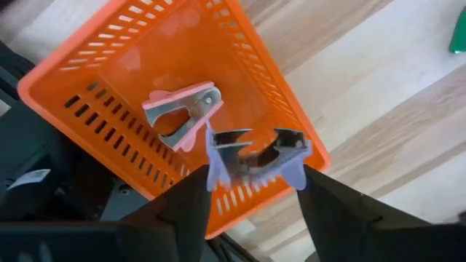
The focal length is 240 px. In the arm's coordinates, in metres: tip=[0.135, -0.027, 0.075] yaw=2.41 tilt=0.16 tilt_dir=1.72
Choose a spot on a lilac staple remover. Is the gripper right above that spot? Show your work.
Lilac staple remover: pixel (255, 157)
Spot straight below the gripper: (232, 107)
Gap right in the picture ≈ -0.003 m
Gap up in the picture ≈ 0.017 m (as if seen from straight overhead; perspective puts the point's pixel below the landing spot)
Picture right, in the arm's axes = (cos(yaw), sin(yaw)) = (cos(2.41), sin(2.41)) = (-0.744, 0.668)
Picture up, in the arm's axes = (-sin(yaw), cos(yaw)) = (-0.668, -0.744)
Move = gap right × picture right + gap up × picture up = -0.003 × (-0.744, 0.668) + 0.017 × (-0.668, -0.744) = (-0.009, -0.015) m
Target = tip + move = (0.135, -0.027) + (-0.009, -0.015) = (0.126, -0.042) m
Distance to move = √((-0.009)² + (-0.015)²) = 0.017 m
Lined up (within 0.02 m)? 0.017 < 0.02, so yes
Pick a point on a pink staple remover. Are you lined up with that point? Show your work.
Pink staple remover: pixel (183, 112)
Spot straight below the gripper: (232, 107)
Gap right in the picture ≈ -0.039 m
Gap up in the picture ≈ 0.000 m
Picture right, in the arm's axes = (cos(yaw), sin(yaw)) = (cos(2.41), sin(2.41)) = (-0.744, 0.668)
Picture up, in the arm's axes = (-sin(yaw), cos(yaw)) = (-0.668, -0.744)
Move = gap right × picture right + gap up × picture up = -0.039 × (-0.744, 0.668) + 0.000 × (-0.668, -0.744) = (0.029, -0.026) m
Target = tip + move = (0.135, -0.027) + (0.029, -0.026) = (0.164, -0.053) m
Distance to move = √(0.029² + (-0.026)²) = 0.039 m
Lined up (within 0.02 m)? 0.039 ≥ 0.02, so no
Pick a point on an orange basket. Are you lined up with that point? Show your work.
Orange basket: pixel (88, 81)
Spot straight below the gripper: (232, 107)
Gap right in the picture ≈ -0.097 m
Gap up in the picture ≈ 0.030 m
Picture right, in the arm's axes = (cos(yaw), sin(yaw)) = (cos(2.41), sin(2.41)) = (-0.744, 0.668)
Picture up, in the arm's axes = (-sin(yaw), cos(yaw)) = (-0.668, -0.744)
Move = gap right × picture right + gap up × picture up = -0.097 × (-0.744, 0.668) + 0.030 × (-0.668, -0.744) = (0.052, -0.087) m
Target = tip + move = (0.135, -0.027) + (0.052, -0.087) = (0.187, -0.114) m
Distance to move = √(0.052² + (-0.087)²) = 0.101 m
Lined up (within 0.02 m)? 0.101 ≥ 0.02, so no
